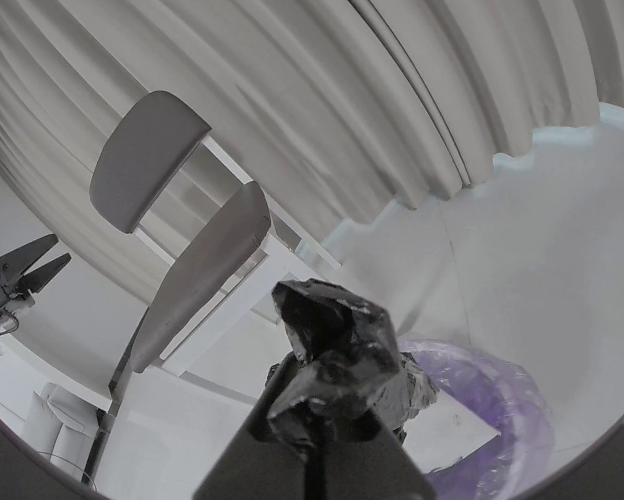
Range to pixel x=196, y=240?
54 centimeters.

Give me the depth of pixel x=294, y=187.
85 centimeters.

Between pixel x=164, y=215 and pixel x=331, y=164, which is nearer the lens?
Pixel x=331, y=164.

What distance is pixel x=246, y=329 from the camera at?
100 centimeters.

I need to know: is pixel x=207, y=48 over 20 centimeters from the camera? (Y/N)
Y.

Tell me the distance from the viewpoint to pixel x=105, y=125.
71 centimeters.

